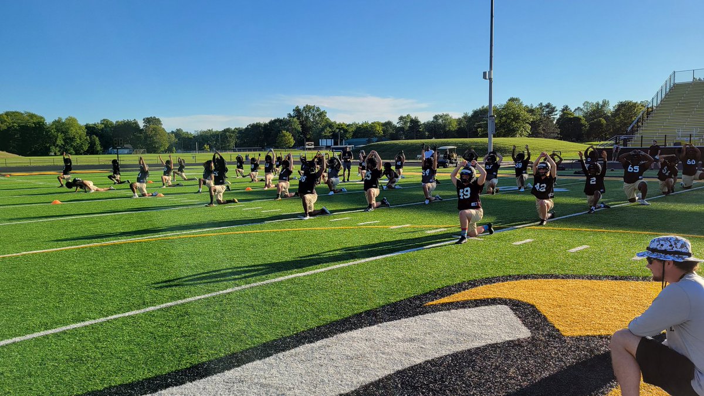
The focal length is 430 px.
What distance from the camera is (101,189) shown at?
22.9 m

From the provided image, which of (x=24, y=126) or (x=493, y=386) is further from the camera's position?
(x=24, y=126)

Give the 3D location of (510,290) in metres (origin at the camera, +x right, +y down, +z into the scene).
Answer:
(2.30, 1.34, 6.29)

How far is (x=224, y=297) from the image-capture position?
6219 mm

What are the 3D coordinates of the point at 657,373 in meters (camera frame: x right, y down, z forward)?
(2.23, 1.28, 3.16)

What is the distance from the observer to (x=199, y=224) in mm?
12461

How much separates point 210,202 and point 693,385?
15603 mm

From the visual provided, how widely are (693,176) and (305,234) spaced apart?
60.1 ft

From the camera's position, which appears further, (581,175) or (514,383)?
(581,175)

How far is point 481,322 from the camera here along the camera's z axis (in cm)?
525

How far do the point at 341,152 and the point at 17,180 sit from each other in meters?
23.8

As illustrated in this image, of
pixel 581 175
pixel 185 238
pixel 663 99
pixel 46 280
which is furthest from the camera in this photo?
pixel 663 99

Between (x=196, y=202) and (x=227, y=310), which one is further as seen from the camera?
(x=196, y=202)

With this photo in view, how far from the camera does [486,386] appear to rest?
387 cm

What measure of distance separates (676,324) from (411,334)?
256cm

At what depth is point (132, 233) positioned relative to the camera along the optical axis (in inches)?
439

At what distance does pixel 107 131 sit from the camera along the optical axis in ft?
238

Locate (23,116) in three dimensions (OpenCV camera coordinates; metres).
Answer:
(-50.60, -12.55, 66.69)

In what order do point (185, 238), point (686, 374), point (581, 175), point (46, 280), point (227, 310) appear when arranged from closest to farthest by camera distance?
point (686, 374)
point (227, 310)
point (46, 280)
point (185, 238)
point (581, 175)

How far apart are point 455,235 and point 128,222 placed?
9.50 m

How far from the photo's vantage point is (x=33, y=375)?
4.11 meters

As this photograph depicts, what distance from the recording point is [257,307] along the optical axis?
5.79 meters

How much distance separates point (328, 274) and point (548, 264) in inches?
150
